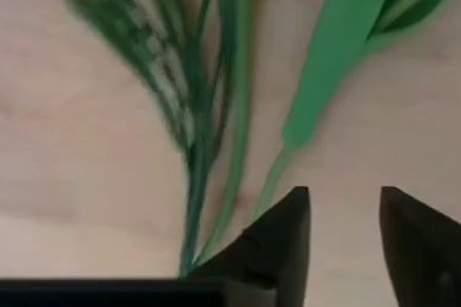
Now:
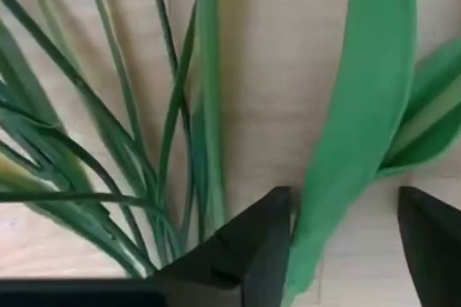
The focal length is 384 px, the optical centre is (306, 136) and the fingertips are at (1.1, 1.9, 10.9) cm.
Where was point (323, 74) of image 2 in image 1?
out of view
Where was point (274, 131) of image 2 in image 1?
[293, 8]
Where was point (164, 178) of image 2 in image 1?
[198, 41]
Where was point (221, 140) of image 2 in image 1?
[249, 16]
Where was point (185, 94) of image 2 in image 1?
out of view
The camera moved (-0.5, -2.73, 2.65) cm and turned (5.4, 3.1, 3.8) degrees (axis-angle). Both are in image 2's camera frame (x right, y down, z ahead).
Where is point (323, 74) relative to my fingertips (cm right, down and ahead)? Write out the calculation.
Same point in image 1: out of view, so can't triangulate
Depth ≈ 9.4 cm
Right of the camera = (x - centre x) × depth / focal length = (323 - 306) × 9.4 / 384 = 0.4 cm
Down from the camera = (y - centre y) × depth / focal length = (74 - 136) × 9.4 / 384 = -1.5 cm
From the fingertips = (right, down, depth) - fingertips = (0.4, -1.5, 9.4) - (1.1, 1.9, 10.9) = (-0.7, -3.4, -1.5) cm
Between the fingers? no
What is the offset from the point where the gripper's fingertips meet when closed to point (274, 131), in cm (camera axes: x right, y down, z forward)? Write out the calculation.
Same point in image 1: (293, 8)
Lens distortion: small
Corrected for the turn = (293, 8) rotated by (-5.4, -3.1, -3.8) degrees = (266, 48)
Disparity in y = 48 - 131 = -83 px
Pixels from centre = 48 - 136 = -88 px
Depth = (focal length × move down - pixels from centre × move ahead) / disparity = (384 × (-2.73) - (-88) × 2.65) / (-83) = (-1048.32 - (-233.2)) / (-83) = -815.12 / (-83) = 9.8 cm
Right of the camera = (x - centre x) × depth / focal length = (274 - 306) × 9.8 / 384 = -0.8 cm
Down from the camera = (y - centre y) × depth / focal length = (131 - 136) × 9.8 / 384 = -0.1 cm
From the fingertips = (right, down, depth) - fingertips = (-0.8, -0.1, 9.8) - (1.1, 1.9, 10.9) = (-1.9, -2.0, -1.1) cm
Between the fingers? no
